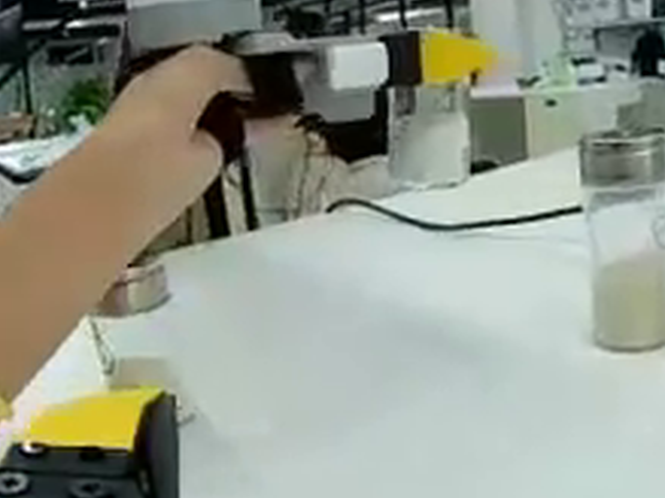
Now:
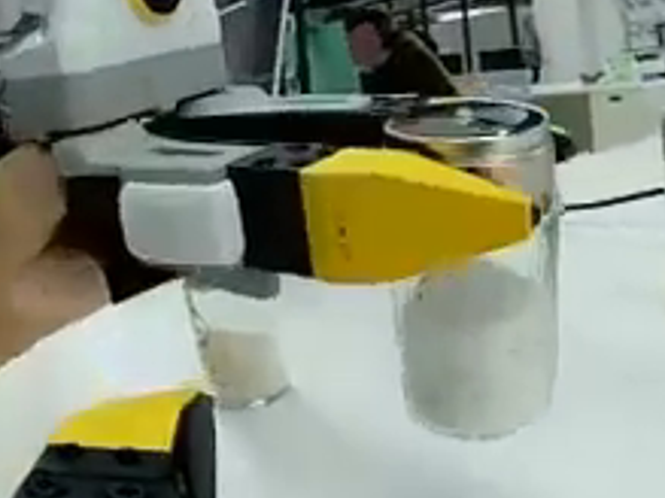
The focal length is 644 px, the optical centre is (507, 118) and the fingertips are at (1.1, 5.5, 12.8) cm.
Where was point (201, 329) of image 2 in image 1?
[107, 357]
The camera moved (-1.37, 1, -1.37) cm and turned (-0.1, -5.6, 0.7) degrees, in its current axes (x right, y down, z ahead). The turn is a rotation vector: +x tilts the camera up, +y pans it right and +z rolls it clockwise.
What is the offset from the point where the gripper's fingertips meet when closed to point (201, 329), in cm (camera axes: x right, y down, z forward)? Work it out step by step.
Match in image 1: (107, 357)
Lens distortion: too large to triangulate
Estimated depth: about 28.3 cm
Right of the camera: about -15.3 cm
Down from the camera: about 10.5 cm
Offset = (right, down, depth) - fingertips = (-15.3, 10.5, 28.3) - (1.1, 5.5, 12.8) = (-16.4, 5.0, 15.5) cm
Is that point where the fingertips would close? no
